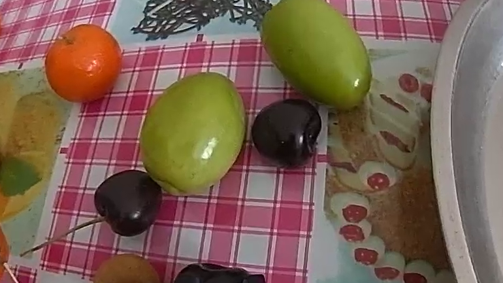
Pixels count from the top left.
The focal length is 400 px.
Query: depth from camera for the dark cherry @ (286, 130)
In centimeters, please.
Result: roughly 14.7 cm
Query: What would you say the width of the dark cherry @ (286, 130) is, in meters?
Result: roughly 0.025 m
